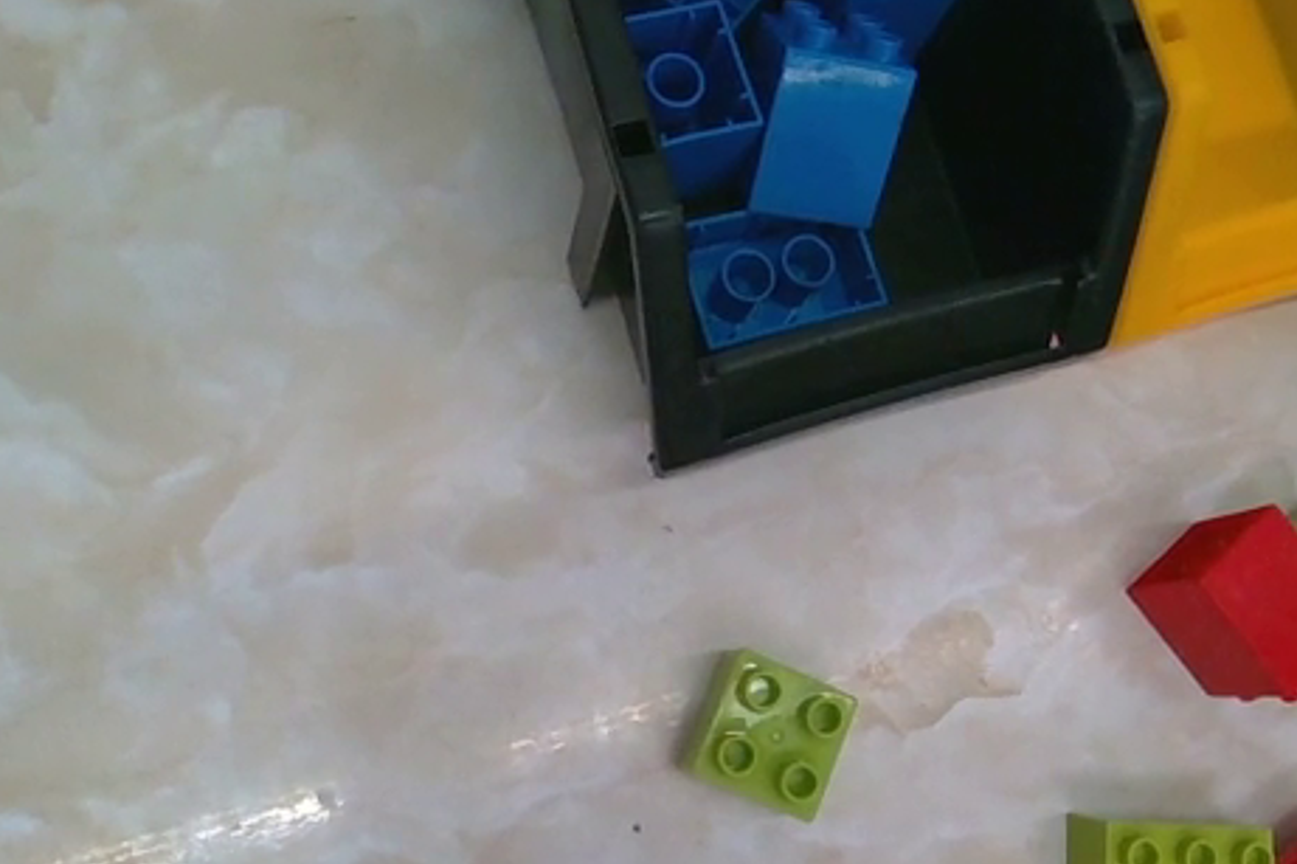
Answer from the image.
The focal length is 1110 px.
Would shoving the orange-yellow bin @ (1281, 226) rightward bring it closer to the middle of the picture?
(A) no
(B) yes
(A) no
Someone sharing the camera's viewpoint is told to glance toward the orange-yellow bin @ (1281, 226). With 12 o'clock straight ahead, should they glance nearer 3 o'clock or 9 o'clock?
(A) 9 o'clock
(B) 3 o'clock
(B) 3 o'clock
